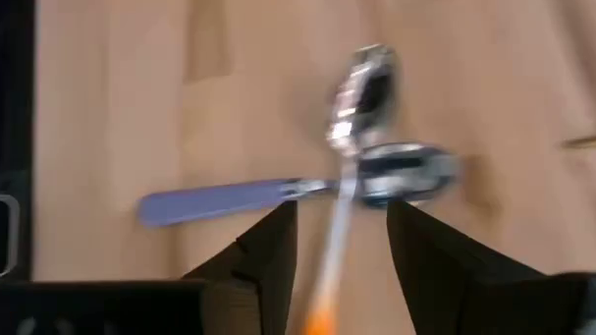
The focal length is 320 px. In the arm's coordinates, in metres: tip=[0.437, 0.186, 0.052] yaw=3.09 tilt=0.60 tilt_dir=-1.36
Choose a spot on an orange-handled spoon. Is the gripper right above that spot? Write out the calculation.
Orange-handled spoon: at (350, 129)
Spot straight below the gripper: (354, 218)
Gap right in the image ≈ 0.000 m
Gap up in the image ≈ 0.044 m
Image right, in the arm's axes = (cos(yaw), sin(yaw)) = (cos(3.09), sin(3.09)) = (-0.999, 0.052)
Image up, in the arm's axes = (-sin(yaw), cos(yaw)) = (-0.052, -0.999)
Move = gap right · image right + gap up · image up = 0.000 · (-0.999, 0.052) + 0.044 · (-0.052, -0.999) = (-0.002, -0.044) m
Target = tip + move = (0.437, 0.186) + (-0.002, -0.044) = (0.435, 0.142) m
Length of the move = √((-0.002)² + (-0.044)²) = 0.044 m
Lined up (within 0.02 m)? 0.044 ≥ 0.02, so no
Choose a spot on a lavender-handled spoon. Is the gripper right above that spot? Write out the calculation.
Lavender-handled spoon: at (225, 199)
Spot straight below the gripper: (354, 218)
Gap right in the image ≈ -0.068 m
Gap up in the image ≈ 0.010 m
Image right, in the arm's axes = (cos(yaw), sin(yaw)) = (cos(3.09), sin(3.09)) = (-0.999, 0.052)
Image up, in the arm's axes = (-sin(yaw), cos(yaw)) = (-0.052, -0.999)
Move = gap right · image right + gap up · image up = -0.068 · (-0.999, 0.052) + 0.010 · (-0.052, -0.999) = (0.067, -0.014) m
Target = tip + move = (0.437, 0.186) + (0.067, -0.014) = (0.504, 0.172) m
Length of the move = √(0.067² + (-0.014)²) = 0.068 m
Lined up (within 0.02 m)? 0.068 ≥ 0.02, so no
